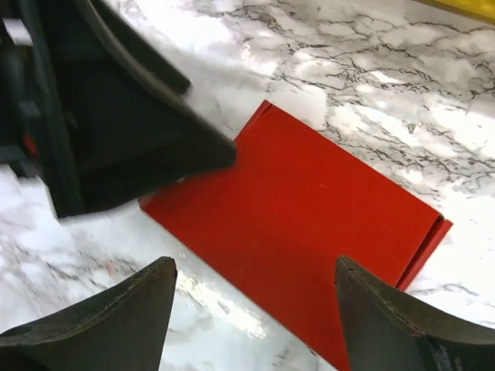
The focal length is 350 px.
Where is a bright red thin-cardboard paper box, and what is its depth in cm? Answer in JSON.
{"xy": [272, 221], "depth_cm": 19.2}
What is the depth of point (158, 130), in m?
0.148
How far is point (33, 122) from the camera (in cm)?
11.7
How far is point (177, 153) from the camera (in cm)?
16.1
